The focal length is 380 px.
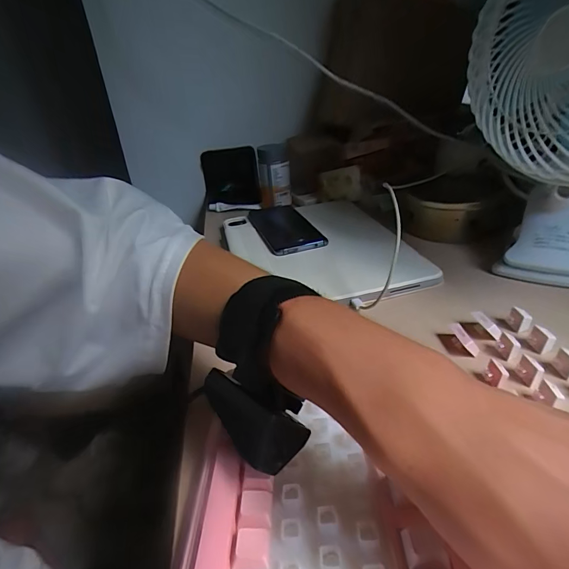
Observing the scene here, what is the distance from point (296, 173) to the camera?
0.644 meters

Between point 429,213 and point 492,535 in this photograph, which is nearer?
point 492,535

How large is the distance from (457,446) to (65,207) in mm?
228

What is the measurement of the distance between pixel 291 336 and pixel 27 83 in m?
0.792

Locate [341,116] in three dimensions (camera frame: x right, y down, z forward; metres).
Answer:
(0.088, -0.257, 0.575)

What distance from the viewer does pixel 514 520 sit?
0.113 meters

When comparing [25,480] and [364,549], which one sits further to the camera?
[25,480]

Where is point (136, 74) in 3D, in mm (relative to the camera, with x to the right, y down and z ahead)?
(-290, -409, 732)

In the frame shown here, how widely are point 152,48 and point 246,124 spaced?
0.227 m

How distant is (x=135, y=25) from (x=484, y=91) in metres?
0.572

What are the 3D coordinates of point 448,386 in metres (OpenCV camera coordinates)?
(0.061, 0.038, 0.139)

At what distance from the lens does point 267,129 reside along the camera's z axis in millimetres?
818

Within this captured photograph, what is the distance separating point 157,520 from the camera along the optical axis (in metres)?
0.876

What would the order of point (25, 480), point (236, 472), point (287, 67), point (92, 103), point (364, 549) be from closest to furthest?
point (364, 549) < point (236, 472) < point (287, 67) < point (92, 103) < point (25, 480)

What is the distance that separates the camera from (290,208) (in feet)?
1.970

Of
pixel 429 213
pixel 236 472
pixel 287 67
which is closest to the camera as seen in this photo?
pixel 236 472

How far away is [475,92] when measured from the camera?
349 mm

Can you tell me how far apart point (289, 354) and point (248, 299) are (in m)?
0.041

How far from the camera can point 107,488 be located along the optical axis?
0.921 m

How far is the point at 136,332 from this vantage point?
0.809 feet

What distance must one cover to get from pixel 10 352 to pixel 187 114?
2.256ft

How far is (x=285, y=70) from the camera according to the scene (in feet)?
1.843

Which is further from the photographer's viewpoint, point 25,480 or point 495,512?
point 25,480
